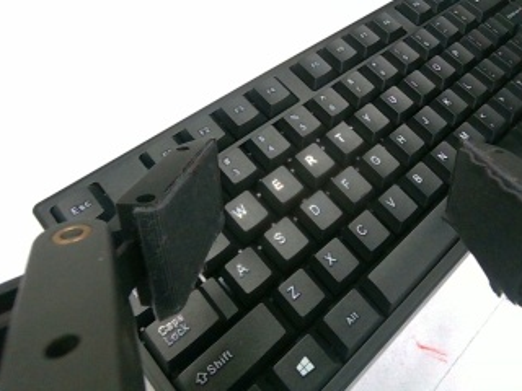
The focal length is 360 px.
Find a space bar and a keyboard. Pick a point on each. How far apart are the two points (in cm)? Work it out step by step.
Space bar: at (393, 277), depth ~ 14.0 cm
Keyboard: at (338, 132), depth ~ 16.3 cm
Gap in the image plane ~ 6.5 cm
Depth gap = 16.3 - 14.0 = 2.3 cm
Distance = sqrt(gap in the image plane**2 + depth gap**2) = sqrt(6.5**2 + 2.3**2) = 6.9 cm
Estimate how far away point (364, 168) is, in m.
0.16
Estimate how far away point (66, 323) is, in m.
0.05
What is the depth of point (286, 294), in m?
0.13
